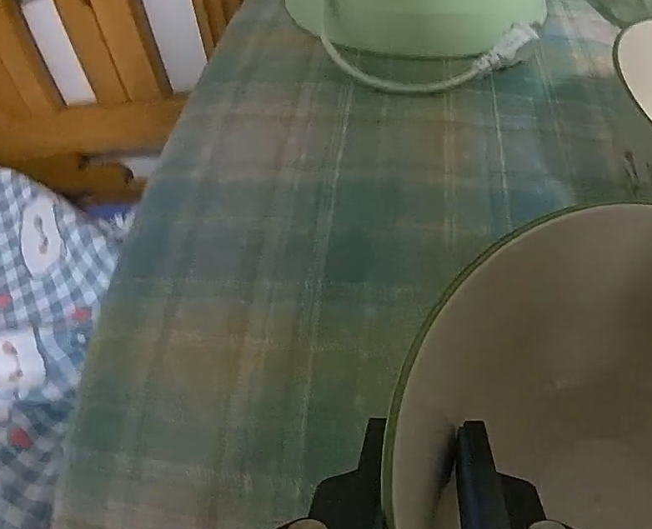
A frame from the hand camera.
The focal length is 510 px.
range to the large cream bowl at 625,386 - 0.127 m
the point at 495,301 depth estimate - 0.113 m
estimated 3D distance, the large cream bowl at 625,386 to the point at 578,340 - 0.023 m
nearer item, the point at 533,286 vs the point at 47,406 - the point at 533,286
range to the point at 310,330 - 0.182 m
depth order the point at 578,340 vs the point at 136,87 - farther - the point at 136,87
